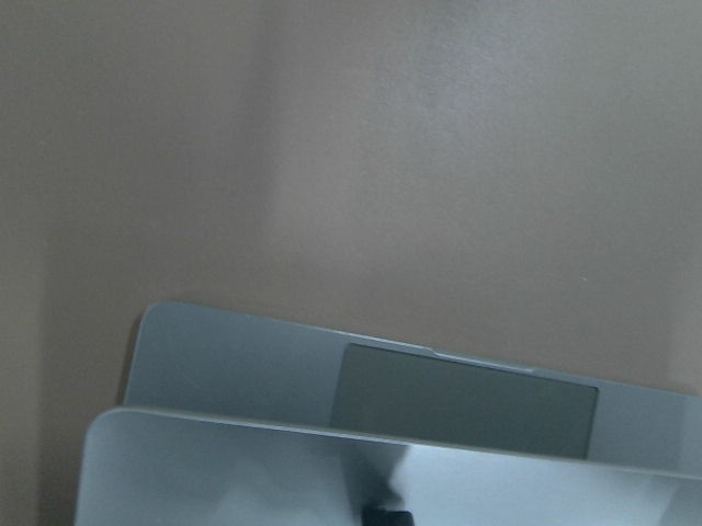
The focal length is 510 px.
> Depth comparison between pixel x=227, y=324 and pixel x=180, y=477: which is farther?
Pixel x=227, y=324.
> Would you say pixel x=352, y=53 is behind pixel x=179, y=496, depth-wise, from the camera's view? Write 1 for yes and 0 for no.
1
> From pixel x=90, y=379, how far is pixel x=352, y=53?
Approximately 7 inches.
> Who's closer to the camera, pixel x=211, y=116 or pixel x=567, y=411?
Pixel x=211, y=116.
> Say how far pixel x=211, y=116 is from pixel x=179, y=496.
Approximately 6 inches.
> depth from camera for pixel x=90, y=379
Approximately 8 inches.
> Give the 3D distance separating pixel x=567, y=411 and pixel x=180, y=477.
Approximately 7 inches.
